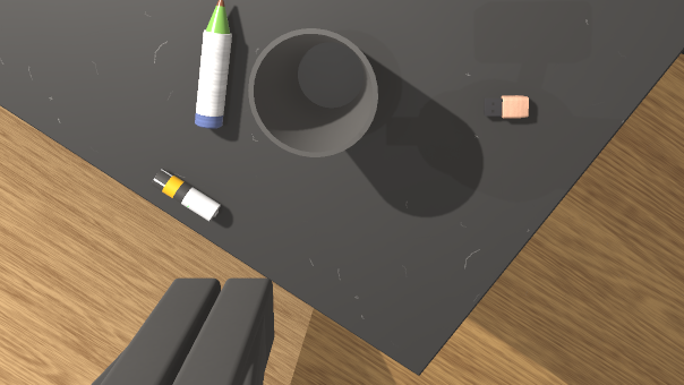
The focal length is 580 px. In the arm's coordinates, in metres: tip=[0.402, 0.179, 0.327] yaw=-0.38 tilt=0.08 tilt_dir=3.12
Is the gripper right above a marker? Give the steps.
Marker: at (214, 70)
Going straight down, the gripper lands at: (361, 76)
Gap right in the image ≈ -0.098 m
Gap up in the image ≈ 0.004 m
Image right, in the arm's axes = (cos(yaw), sin(yaw)) = (cos(-0.38), sin(-0.38)) = (0.929, -0.371)
Image up, in the arm's axes = (-sin(yaw), cos(yaw)) = (0.371, 0.929)
Move = gap right × image right + gap up × image up = -0.098 × (0.929, -0.371) + 0.004 × (0.371, 0.929) = (-0.090, 0.040) m
New position = tip + move = (0.402, 0.179) + (-0.090, 0.040) = (0.312, 0.219) m
Length of the move = √((-0.090)² + 0.040²) = 0.098 m
Lined up (within 0.02 m)? 0.098 ≥ 0.02, so no
